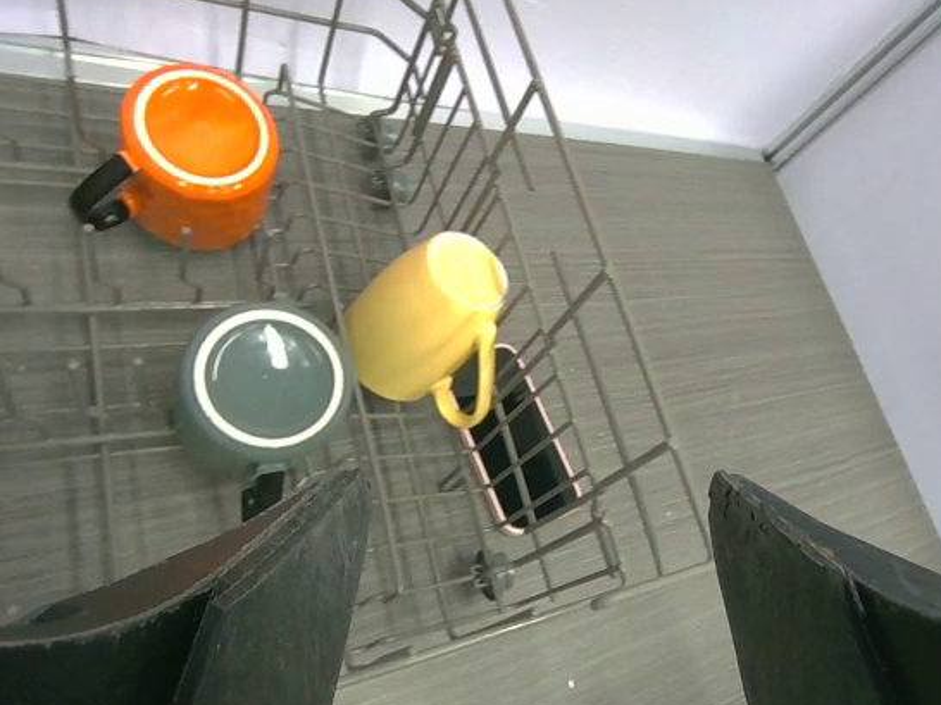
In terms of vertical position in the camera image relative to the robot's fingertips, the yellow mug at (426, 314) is further up.
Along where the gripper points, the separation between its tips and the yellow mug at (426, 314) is 21.0 centimeters.
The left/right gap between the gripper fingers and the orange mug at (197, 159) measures 19.8 centimeters left.
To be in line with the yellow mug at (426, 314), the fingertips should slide 6.9 centimeters left.
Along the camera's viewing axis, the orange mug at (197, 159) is 38.4 centimeters out.
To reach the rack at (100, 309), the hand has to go left.
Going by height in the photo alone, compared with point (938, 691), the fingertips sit higher.
